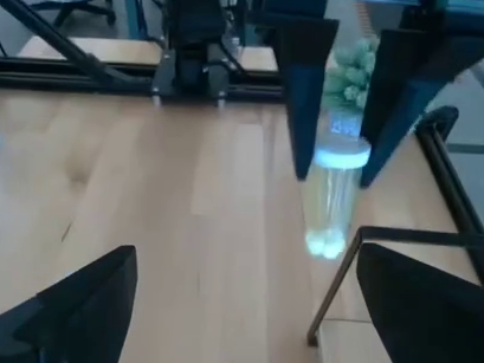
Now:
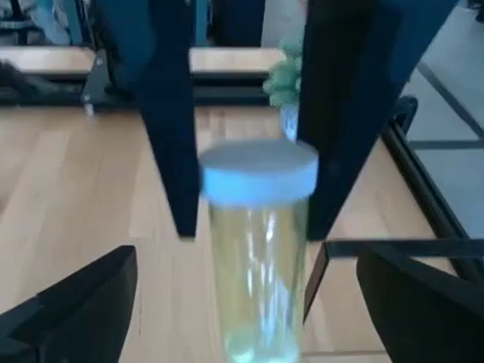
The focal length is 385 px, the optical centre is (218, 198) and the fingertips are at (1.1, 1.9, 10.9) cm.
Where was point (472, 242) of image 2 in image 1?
out of view
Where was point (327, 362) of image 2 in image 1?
[351, 326]
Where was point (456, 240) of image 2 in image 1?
[475, 235]
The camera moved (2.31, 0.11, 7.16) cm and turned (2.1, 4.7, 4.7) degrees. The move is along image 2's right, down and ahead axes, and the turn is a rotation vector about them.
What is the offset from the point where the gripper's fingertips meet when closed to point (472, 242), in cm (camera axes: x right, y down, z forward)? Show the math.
In image 1: out of view, so can't triangulate
Estimated depth: about 18.3 cm
Right of the camera = (x - centre x) * depth / focal length = (472 - 218) * 18.3 / 385 = 12.1 cm
Down from the camera = (y - centre y) * depth / focal length = (242 - 198) * 18.3 / 385 = 2.1 cm
Offset = (right, down, depth) - fingertips = (12.1, 2.1, 18.3) - (1.1, 1.9, 10.9) = (11.0, 0.2, 7.4) cm
Between the fingers? no
